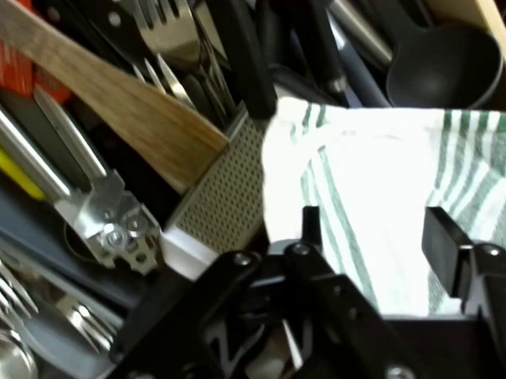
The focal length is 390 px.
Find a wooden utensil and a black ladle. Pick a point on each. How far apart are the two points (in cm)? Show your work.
Wooden utensil: at (174, 138), depth ≈ 26.8 cm
Black ladle: at (444, 72), depth ≈ 28.6 cm
Gap across the image ≈ 20.0 cm
Depth gap = 28.6 − 26.8 = 1.8 cm
Distance = √(gap across the image² + depth gap²) = √(20.0² + 1.8²) = 20.1 cm
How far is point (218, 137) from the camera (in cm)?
27.0
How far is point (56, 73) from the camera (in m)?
0.24
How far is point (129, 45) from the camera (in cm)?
26.4
